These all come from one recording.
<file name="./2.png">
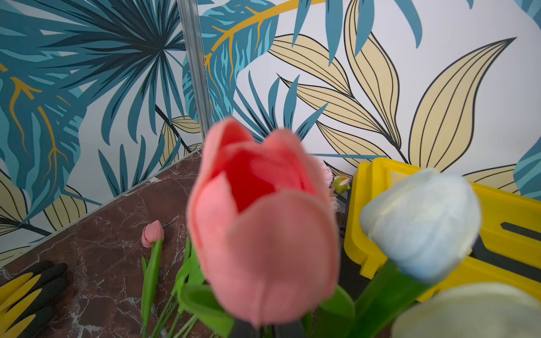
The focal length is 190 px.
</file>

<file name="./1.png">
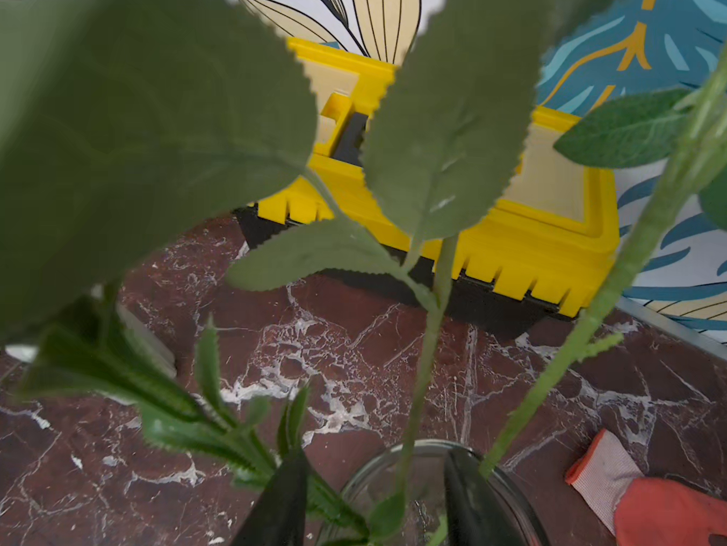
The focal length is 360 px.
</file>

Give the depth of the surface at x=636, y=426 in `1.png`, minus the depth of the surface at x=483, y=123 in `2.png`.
10.7 centimetres
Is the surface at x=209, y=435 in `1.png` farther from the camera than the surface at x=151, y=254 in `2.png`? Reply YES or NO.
NO
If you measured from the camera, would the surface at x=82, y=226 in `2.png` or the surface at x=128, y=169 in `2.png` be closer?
the surface at x=82, y=226 in `2.png`
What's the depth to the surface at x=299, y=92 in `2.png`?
42.0 centimetres
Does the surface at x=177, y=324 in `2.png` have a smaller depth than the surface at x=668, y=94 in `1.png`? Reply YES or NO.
NO
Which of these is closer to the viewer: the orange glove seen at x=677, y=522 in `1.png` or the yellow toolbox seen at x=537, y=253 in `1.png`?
the yellow toolbox
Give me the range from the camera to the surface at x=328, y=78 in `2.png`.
37.3 centimetres
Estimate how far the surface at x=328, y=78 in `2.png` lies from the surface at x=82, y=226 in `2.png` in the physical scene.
57.5 centimetres
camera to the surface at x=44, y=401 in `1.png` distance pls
35.9 centimetres
